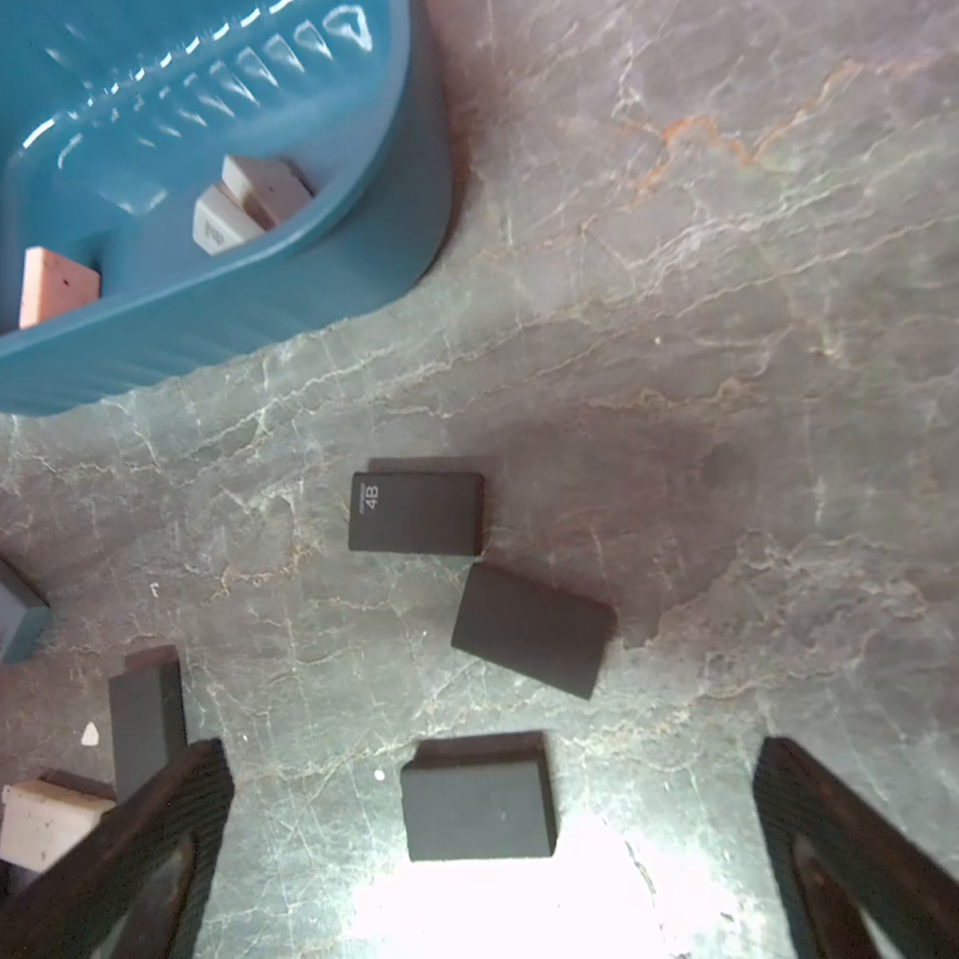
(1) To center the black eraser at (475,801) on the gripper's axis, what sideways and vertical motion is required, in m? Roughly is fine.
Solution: left: 0.01 / down: 0.06
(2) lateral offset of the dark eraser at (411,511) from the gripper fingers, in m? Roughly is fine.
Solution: left: 0.03
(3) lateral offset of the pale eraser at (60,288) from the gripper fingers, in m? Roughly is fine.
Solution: left: 0.18
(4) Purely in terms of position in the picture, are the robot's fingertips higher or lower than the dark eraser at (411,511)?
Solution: lower
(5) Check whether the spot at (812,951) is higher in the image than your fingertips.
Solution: no
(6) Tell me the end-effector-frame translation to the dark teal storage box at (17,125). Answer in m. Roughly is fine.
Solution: left: 0.22 / up: 0.11 / forward: 0.23
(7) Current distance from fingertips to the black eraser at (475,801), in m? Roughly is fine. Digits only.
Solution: 0.07
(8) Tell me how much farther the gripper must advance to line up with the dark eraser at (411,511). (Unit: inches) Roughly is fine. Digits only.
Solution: 4
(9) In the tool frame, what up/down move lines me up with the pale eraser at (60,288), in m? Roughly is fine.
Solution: up: 0.05
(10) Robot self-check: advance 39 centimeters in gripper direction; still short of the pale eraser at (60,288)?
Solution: no
